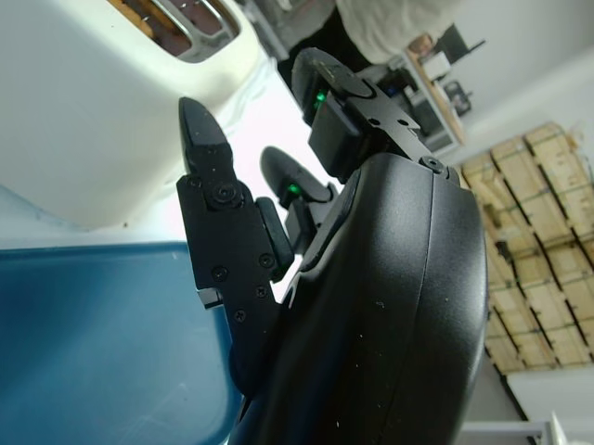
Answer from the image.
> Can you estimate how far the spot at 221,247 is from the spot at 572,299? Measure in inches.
145.4
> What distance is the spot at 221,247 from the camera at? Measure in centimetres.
7.6
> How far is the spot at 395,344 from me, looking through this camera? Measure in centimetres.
5.3
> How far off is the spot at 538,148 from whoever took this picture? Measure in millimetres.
2728
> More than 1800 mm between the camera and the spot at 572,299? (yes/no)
yes
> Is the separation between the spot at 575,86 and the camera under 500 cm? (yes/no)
yes
